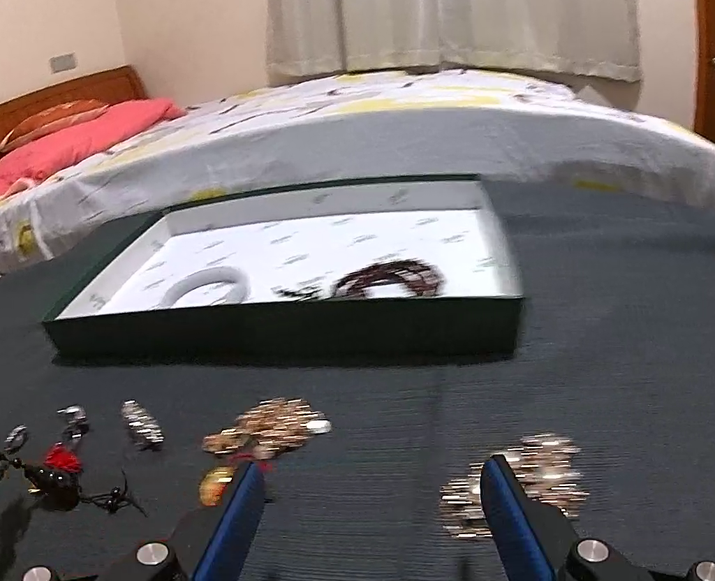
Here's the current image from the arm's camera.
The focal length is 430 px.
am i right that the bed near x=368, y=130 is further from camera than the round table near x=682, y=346 Yes.
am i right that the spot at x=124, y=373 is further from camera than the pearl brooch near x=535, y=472 Yes.
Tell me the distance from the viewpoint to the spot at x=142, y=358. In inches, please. 10
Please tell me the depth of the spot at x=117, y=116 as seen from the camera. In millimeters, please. 1364
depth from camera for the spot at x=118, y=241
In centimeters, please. 51
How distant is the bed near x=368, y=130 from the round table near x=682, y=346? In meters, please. 0.48
